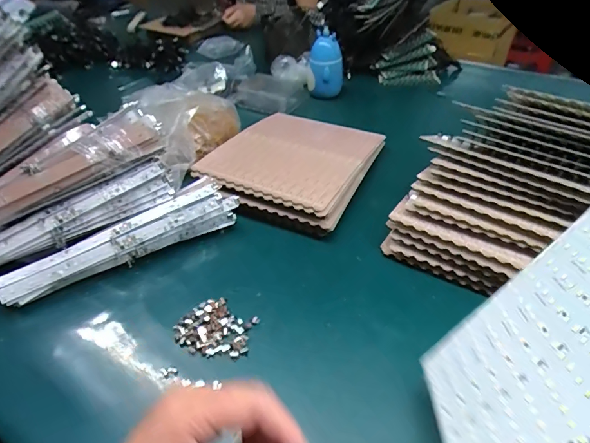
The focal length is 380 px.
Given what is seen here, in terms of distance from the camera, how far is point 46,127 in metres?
0.526

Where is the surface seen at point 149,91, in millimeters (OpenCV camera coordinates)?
(-262, -233, 690)

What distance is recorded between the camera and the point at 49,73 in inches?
21.22

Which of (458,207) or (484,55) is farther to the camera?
(484,55)

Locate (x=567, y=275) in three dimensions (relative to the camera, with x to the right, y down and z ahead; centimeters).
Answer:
(19.9, 3.9, 28.1)

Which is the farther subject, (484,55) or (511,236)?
(484,55)

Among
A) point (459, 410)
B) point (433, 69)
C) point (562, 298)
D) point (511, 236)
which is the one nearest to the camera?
point (562, 298)

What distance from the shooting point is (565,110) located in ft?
1.707

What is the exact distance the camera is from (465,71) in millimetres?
1033

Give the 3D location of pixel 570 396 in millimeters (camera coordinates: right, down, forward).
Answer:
(167, 106, 234)

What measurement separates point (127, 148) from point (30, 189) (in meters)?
0.121

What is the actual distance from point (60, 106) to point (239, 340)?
407 mm

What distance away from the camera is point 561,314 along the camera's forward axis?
268mm

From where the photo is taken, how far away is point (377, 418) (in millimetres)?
385

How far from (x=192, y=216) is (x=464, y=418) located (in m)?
0.400

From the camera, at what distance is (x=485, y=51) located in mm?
2093

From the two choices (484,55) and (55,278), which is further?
(484,55)

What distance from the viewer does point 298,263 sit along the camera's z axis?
525 mm

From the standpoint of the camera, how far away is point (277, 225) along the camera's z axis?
0.583m

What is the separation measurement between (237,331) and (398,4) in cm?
92.6

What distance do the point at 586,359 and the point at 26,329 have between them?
1.742ft

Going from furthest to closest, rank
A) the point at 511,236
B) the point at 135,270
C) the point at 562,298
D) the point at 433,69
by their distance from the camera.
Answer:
the point at 433,69, the point at 135,270, the point at 511,236, the point at 562,298

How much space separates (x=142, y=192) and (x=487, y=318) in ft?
1.441
